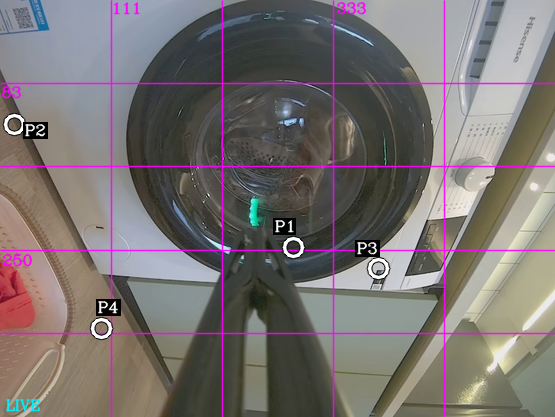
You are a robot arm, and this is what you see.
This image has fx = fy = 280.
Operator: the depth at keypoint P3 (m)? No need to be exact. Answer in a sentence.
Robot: Keypoint P3 appears at a camera distance of 0.59 m.
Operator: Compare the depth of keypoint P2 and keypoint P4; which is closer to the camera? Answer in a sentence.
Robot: Measured from the camera, the closer of keypoint P2 and keypoint P4 is keypoint P2.
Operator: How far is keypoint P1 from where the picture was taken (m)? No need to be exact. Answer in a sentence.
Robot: The camera sees keypoint P1 at a depth of 0.56 m.
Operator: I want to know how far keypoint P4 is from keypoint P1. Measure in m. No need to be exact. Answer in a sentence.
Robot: The 3D distance between keypoint P4 and keypoint P1 comes to 0.61 m.
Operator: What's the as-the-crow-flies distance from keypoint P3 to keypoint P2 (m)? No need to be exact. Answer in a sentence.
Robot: Taking depth into account, keypoint P3 and keypoint P2 are 0.74 m apart.
